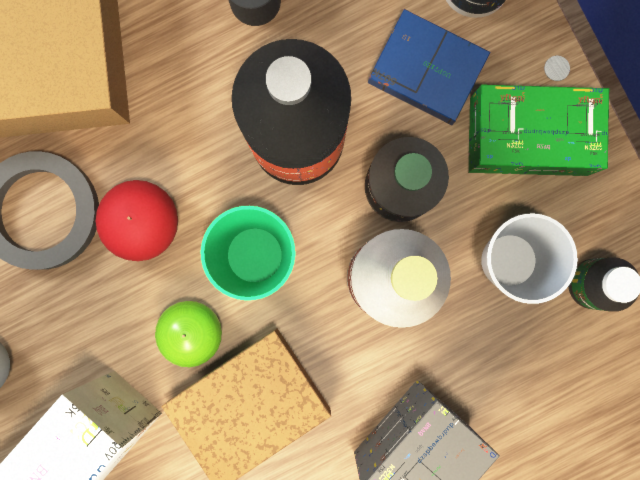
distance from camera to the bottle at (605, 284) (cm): 92.3
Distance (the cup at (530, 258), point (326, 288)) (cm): 19.4
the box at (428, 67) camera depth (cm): 100.2
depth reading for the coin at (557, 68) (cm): 102.9
